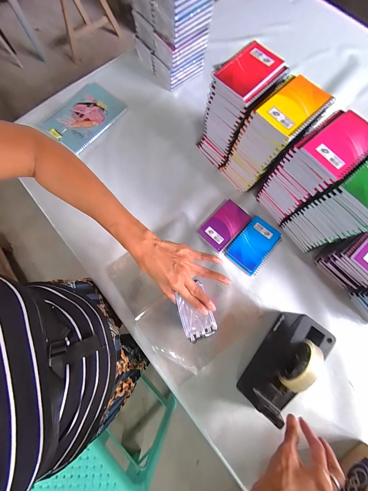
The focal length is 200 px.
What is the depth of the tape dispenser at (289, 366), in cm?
39.7
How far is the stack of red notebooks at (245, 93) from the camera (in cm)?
49.7
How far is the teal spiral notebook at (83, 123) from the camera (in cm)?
60.1
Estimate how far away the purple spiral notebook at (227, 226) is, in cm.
52.8
